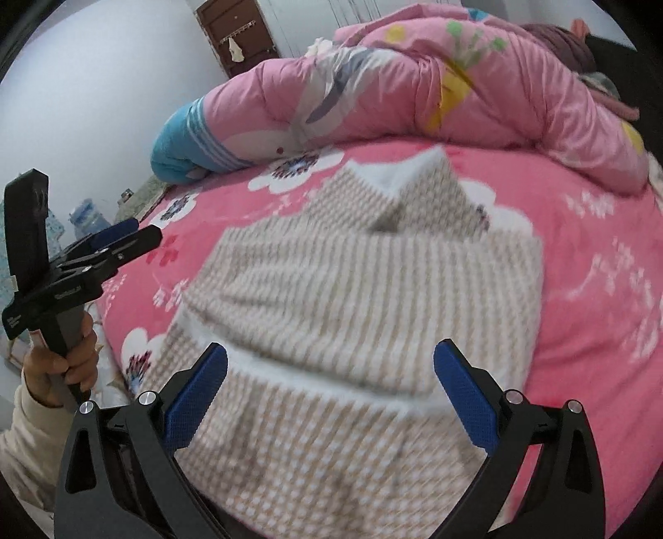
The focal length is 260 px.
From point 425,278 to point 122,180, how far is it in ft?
7.47

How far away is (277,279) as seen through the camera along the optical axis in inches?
11.43

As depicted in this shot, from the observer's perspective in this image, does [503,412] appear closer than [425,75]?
Yes

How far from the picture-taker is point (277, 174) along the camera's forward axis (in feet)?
1.94

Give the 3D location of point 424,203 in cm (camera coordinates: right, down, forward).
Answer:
(11.7, -8.6, 28.5)

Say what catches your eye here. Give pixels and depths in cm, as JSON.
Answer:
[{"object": "checked sweater", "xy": [356, 299], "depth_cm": 24.5}]

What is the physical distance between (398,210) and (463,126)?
30.6 cm

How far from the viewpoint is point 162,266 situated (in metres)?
0.49

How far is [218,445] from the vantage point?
19.1cm

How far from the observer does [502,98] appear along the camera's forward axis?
0.32 metres

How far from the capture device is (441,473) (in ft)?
0.45

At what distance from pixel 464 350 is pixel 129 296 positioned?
644mm

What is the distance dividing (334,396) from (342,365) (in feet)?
0.09

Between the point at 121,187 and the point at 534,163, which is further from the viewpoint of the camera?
the point at 121,187

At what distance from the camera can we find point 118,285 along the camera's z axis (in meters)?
0.53

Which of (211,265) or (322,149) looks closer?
(211,265)

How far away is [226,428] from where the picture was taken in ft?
0.66

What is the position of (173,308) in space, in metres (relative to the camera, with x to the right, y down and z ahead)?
(-0.268, 0.059, 0.379)
